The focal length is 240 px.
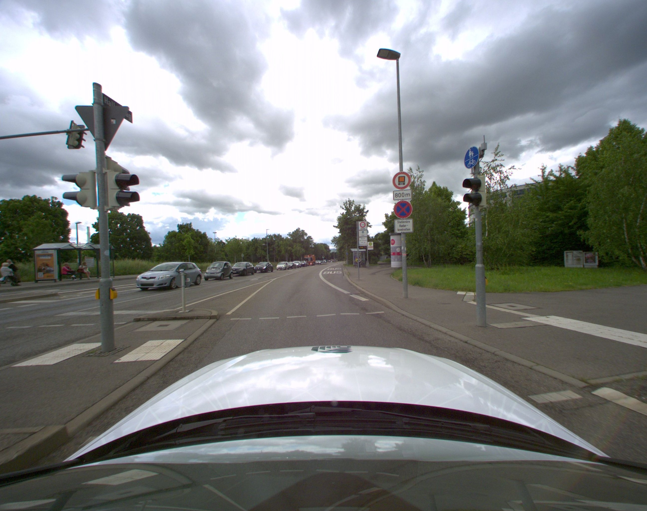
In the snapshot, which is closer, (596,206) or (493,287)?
(493,287)

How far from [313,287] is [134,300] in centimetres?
788

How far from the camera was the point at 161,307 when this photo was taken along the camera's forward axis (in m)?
8.40

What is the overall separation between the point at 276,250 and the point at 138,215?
81.0 ft

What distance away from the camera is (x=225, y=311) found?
24.5ft

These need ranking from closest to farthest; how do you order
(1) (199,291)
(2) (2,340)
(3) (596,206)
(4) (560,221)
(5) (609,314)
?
1. (2) (2,340)
2. (5) (609,314)
3. (1) (199,291)
4. (3) (596,206)
5. (4) (560,221)

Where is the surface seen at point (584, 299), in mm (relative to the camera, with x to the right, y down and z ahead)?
(8105, 1401, 7659)

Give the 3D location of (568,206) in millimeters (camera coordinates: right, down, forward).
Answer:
(20468, -4018, 20589)

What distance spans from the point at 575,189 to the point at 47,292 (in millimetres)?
39159

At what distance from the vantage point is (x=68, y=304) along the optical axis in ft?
30.5

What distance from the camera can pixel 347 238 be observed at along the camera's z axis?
41.4 metres

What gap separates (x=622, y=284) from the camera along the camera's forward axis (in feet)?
33.3

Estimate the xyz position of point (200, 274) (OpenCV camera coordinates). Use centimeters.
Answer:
(-843, 132, 1603)

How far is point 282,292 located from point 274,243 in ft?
132

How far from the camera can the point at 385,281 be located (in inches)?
562

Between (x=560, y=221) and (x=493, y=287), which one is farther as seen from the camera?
(x=560, y=221)

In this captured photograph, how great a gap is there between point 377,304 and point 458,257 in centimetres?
2758

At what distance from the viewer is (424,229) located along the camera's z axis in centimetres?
2216

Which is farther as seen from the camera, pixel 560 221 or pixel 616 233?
pixel 560 221

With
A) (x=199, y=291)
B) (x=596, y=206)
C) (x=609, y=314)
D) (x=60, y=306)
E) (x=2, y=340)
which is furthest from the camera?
(x=596, y=206)

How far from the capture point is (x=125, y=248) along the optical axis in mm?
34558

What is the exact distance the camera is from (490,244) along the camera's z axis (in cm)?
1494

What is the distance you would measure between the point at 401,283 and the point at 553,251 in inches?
748
